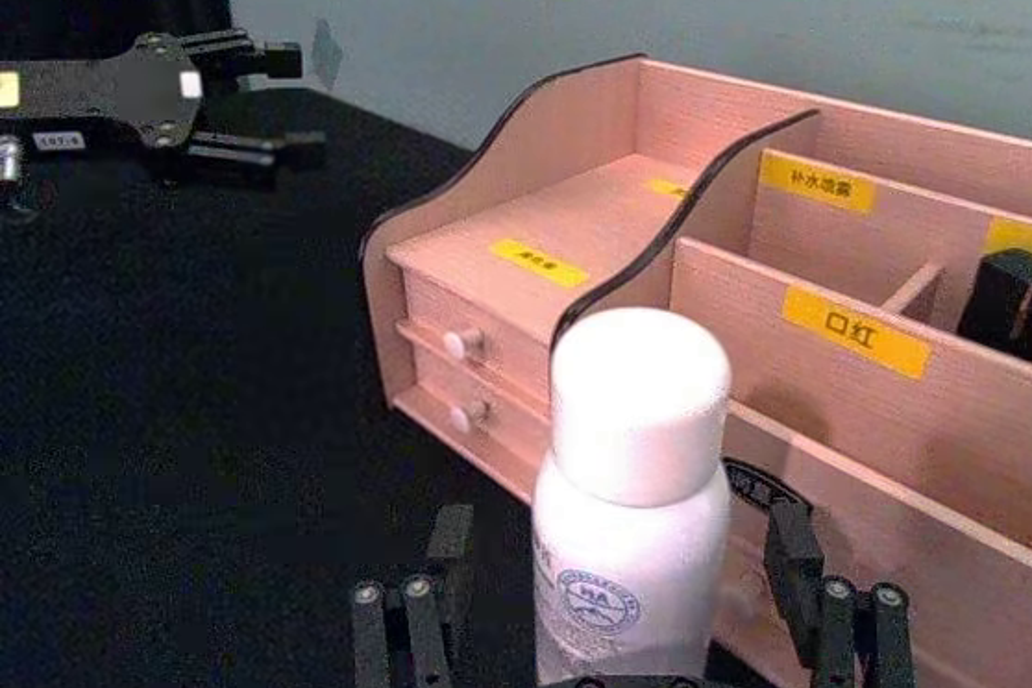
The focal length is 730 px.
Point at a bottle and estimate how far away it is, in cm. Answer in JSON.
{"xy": [631, 491], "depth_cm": 14.0}
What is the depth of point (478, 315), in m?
0.292
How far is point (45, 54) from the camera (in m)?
0.779
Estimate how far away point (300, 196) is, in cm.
57.0
